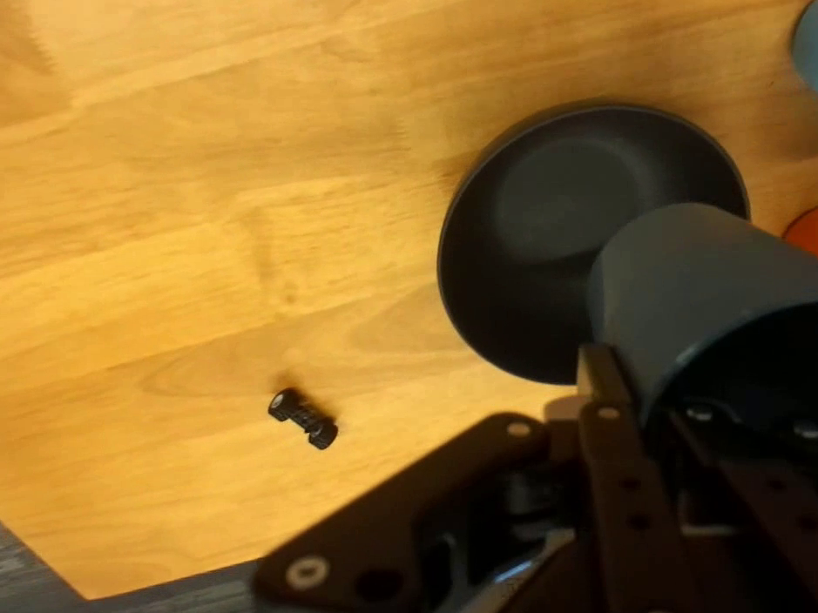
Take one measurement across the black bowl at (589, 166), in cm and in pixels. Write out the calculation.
True size ≈ 16.0 cm
Edges: (458, 332), (684, 120)
Size in pixels = √((684 − 458)² + (332 − 120)²) = 310 px
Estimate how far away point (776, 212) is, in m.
0.42
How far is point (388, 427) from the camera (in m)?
0.48
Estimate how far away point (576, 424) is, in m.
0.13
